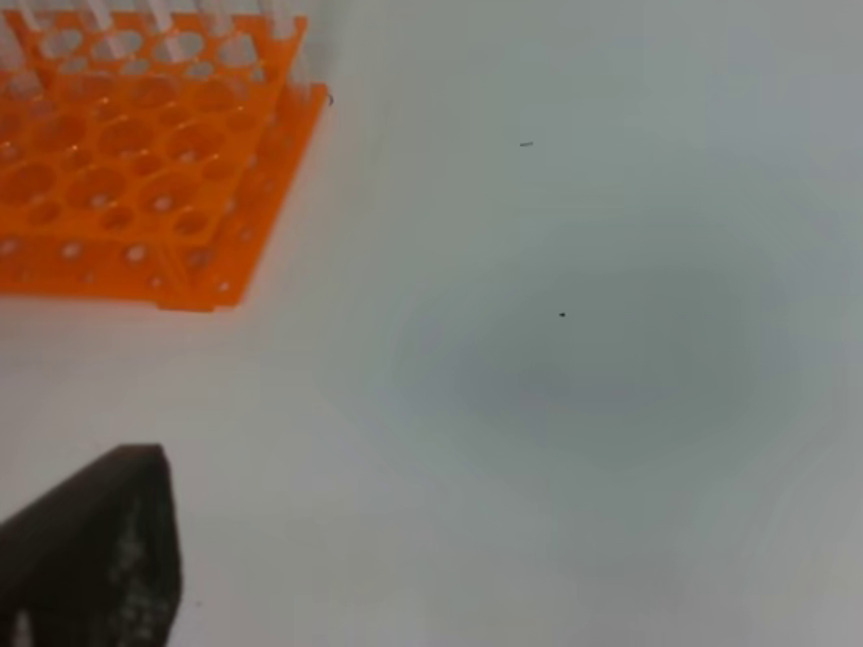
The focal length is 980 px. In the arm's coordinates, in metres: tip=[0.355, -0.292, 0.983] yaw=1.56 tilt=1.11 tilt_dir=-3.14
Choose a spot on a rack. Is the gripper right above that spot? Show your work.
Rack: at (140, 194)
Where the gripper would land: below the picture
Offset right in the picture ≈ -0.185 m
Offset up in the picture ≈ 0.274 m
Picture right, in the arm's axes = (cos(yaw), sin(yaw)) = (cos(1.56), sin(1.56)) = (0.011, 1.000)
Picture up, in the arm's axes = (-sin(yaw), cos(yaw)) = (-1.000, 0.011)
Move = offset right × picture right + offset up × picture up = -0.185 × (0.011, 1.000) + 0.274 × (-1.000, 0.011) = (-0.276, -0.182) m
Goal = tip + move = (0.355, -0.292) + (-0.276, -0.182) = (0.079, -0.474) m
Length of the move = √((-0.276)² + (-0.182)²) = 0.331 m
Lined up (within 0.02 m)? 0.331 ≥ 0.02, so no
